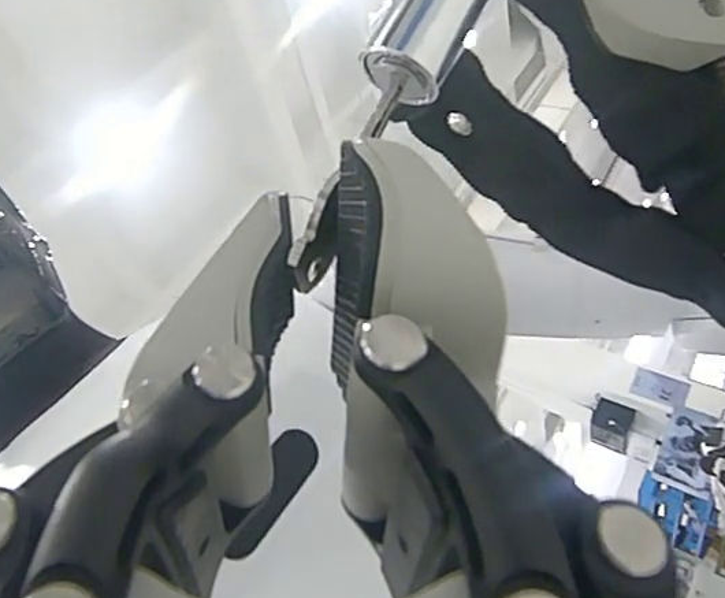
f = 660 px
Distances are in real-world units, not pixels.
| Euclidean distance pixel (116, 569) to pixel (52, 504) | 0.015 m. |
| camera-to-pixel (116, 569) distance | 0.068 m. |
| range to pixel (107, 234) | 4.118 m. |
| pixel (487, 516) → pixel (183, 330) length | 0.048 m. |
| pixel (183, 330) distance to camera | 0.098 m. |
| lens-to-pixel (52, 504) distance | 0.076 m. |
